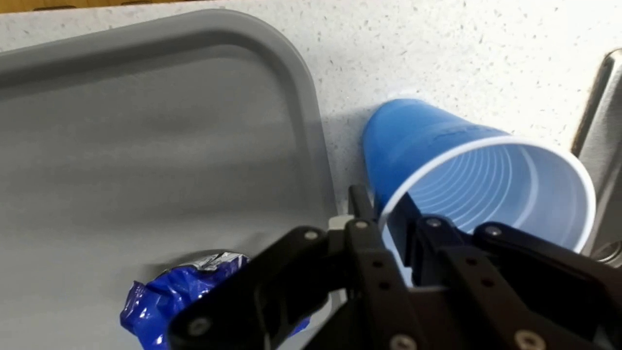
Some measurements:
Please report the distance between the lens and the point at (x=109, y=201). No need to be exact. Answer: 11in
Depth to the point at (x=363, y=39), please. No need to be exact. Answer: 9in
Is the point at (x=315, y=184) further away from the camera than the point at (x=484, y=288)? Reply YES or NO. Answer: YES
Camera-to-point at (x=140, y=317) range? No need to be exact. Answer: 10in
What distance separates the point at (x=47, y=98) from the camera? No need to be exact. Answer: 9in
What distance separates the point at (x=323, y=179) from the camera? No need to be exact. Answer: 10in
